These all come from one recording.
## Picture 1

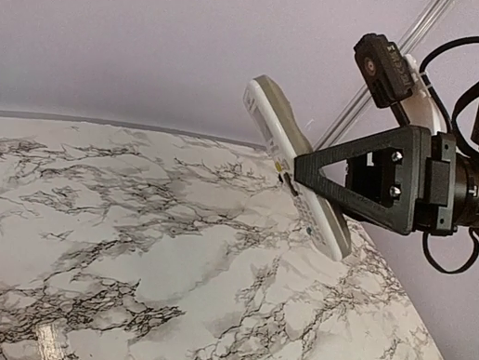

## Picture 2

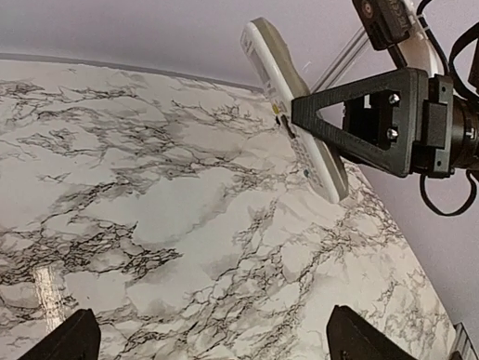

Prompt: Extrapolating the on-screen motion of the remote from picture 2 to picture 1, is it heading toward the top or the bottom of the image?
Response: the bottom

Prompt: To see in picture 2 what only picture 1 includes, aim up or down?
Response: up

